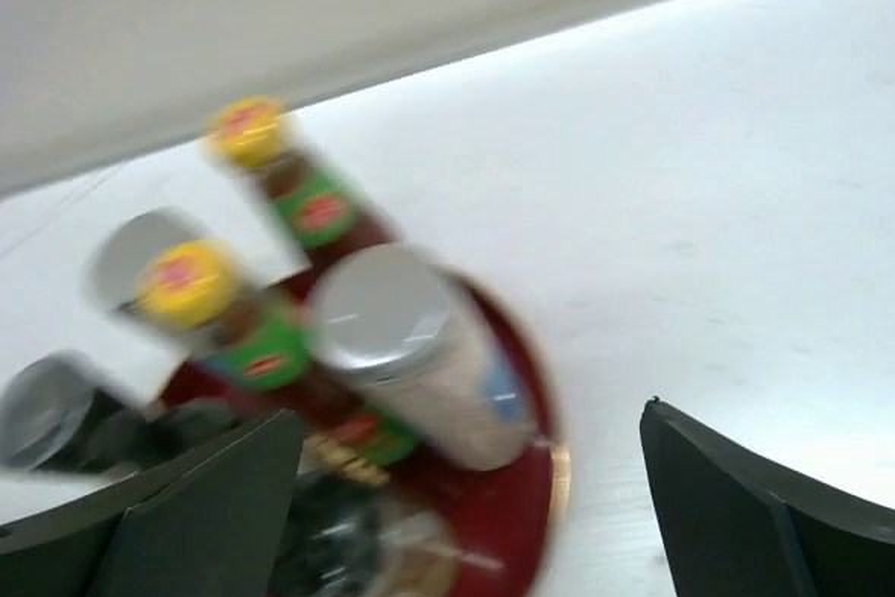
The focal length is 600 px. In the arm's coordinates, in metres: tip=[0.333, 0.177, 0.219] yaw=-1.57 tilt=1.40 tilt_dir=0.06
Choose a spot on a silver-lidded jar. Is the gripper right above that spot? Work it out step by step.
Silver-lidded jar: at (397, 330)
Going straight down, the gripper lands at: (598, 556)
Offset right in the picture ≈ -0.044 m
Offset up in the picture ≈ 0.059 m
Picture right, in the arm's axes = (cos(yaw), sin(yaw)) = (cos(-1.57), sin(-1.57)) = (0.001, -1.000)
Picture up, in the arm's axes = (-sin(yaw), cos(yaw)) = (1.000, 0.001)
Move = offset right * picture right + offset up * picture up = -0.044 * (0.001, -1.000) + 0.059 * (1.000, 0.001) = (0.059, 0.044) m
Goal = tip + move = (0.333, 0.177) + (0.059, 0.044) = (0.392, 0.221) m
Length of the move = sqrt(0.059^2 + 0.044^2) = 0.074 m
Lined up (within 0.02 m)? 0.074 >= 0.02, so no
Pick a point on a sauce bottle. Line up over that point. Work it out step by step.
Sauce bottle: at (245, 328)
Going straight down, the gripper lands at: (598, 556)
Offset right in the picture ≈ -0.104 m
Offset up in the picture ≈ 0.063 m
Picture right, in the arm's axes = (cos(yaw), sin(yaw)) = (cos(-1.57), sin(-1.57)) = (0.001, -1.000)
Picture up, in the arm's axes = (-sin(yaw), cos(yaw)) = (1.000, 0.001)
Move = offset right * picture right + offset up * picture up = -0.104 * (0.001, -1.000) + 0.063 * (1.000, 0.001) = (0.063, 0.104) m
Goal = tip + move = (0.333, 0.177) + (0.063, 0.104) = (0.396, 0.281) m
Length of the move = sqrt(0.063^2 + 0.104^2) = 0.122 m
Lined up before moving (within 0.02 m)? 0.122 >= 0.02, so no
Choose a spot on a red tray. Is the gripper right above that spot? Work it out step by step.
Red tray: at (502, 512)
Going straight down, the gripper lands at: (598, 556)
Offset right in the picture ≈ -0.050 m
Offset up in the picture ≈ 0.026 m
Picture right, in the arm's axes = (cos(yaw), sin(yaw)) = (cos(-1.57), sin(-1.57)) = (0.001, -1.000)
Picture up, in the arm's axes = (-sin(yaw), cos(yaw)) = (1.000, 0.001)
Move = offset right * picture right + offset up * picture up = -0.050 * (0.001, -1.000) + 0.026 * (1.000, 0.001) = (0.026, 0.050) m
Goal = tip + move = (0.333, 0.177) + (0.026, 0.050) = (0.359, 0.227) m
Length of the move = sqrt(0.026^2 + 0.050^2) = 0.056 m
Lined up (within 0.02 m)? 0.056 >= 0.02, so no
